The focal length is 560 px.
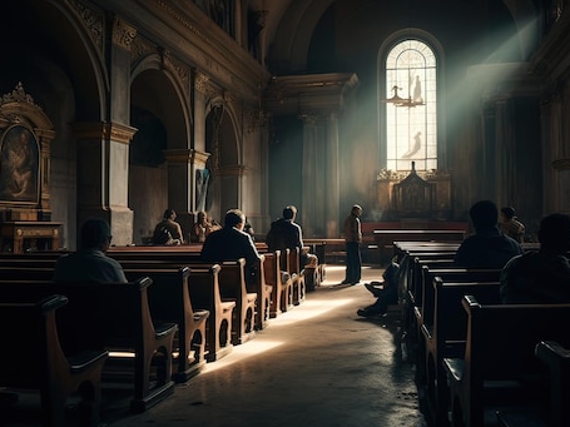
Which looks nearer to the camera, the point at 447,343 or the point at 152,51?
the point at 447,343

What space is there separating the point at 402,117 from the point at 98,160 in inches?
459

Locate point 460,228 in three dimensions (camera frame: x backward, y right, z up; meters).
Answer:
(-16.84, 5.33, -0.46)

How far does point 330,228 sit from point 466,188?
4611 mm

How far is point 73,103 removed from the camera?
13.2 meters

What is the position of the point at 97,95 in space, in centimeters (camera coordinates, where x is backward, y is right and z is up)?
(-984, -320, 201)

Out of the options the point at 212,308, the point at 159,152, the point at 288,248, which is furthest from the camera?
the point at 159,152

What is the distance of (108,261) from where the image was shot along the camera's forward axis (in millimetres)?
3735

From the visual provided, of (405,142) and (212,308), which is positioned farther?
(405,142)

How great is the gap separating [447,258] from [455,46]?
14.5 metres

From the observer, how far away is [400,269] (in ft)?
21.4

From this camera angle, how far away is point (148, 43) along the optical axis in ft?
37.6

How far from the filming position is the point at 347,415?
3.40 m

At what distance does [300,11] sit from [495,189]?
8.55 meters

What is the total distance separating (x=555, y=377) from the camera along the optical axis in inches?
57.4

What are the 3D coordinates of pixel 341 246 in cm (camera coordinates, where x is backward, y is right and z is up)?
(-1626, 164, -94)

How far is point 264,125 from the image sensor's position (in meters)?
18.4

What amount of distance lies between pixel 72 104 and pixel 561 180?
1222 centimetres

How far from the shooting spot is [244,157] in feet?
55.4

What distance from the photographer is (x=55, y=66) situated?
1275cm

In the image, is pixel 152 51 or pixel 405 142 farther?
pixel 405 142

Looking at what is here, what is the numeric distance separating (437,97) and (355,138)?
3.04 metres

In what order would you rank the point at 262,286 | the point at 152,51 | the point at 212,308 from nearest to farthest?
the point at 212,308, the point at 262,286, the point at 152,51
